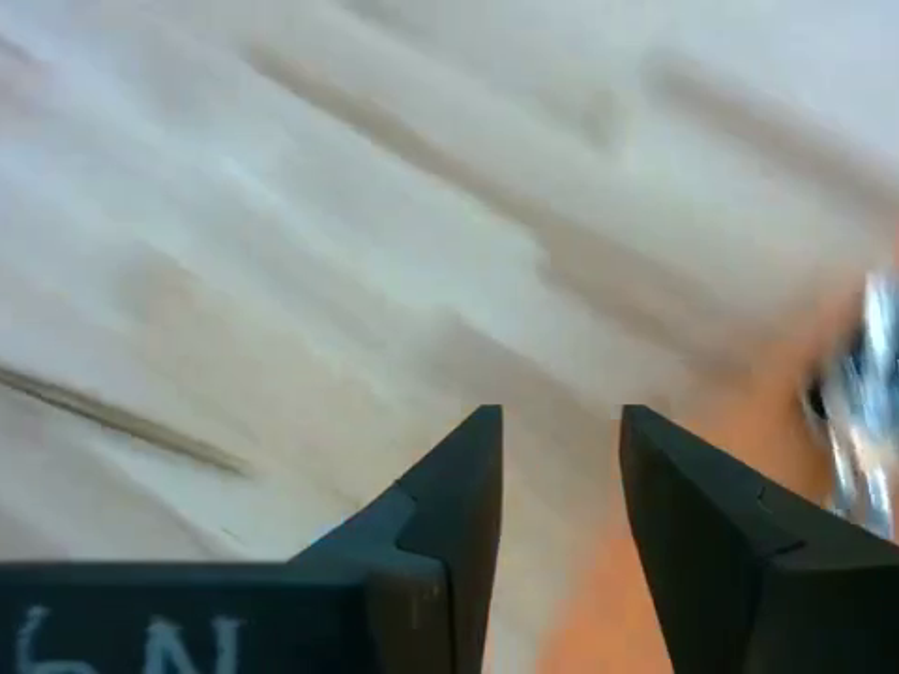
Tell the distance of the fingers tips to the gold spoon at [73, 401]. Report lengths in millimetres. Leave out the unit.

254

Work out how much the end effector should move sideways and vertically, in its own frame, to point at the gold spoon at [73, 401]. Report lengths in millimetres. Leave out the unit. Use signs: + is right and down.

-203, 65

